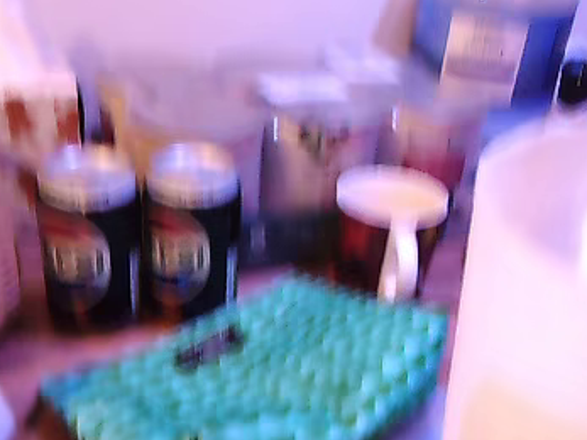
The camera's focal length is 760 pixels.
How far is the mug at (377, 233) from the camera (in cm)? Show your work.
True span ≈ 7.2 cm
Edge pixels: (339, 233), (440, 233)
Span in pixels = 440 - 339 = 101 px
Depth = focal length × true span / span in pixels = 760 × 7.2 / 101 = 54.2 cm
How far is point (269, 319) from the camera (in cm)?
51.4
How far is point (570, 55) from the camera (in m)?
0.819
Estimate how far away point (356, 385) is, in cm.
42.3
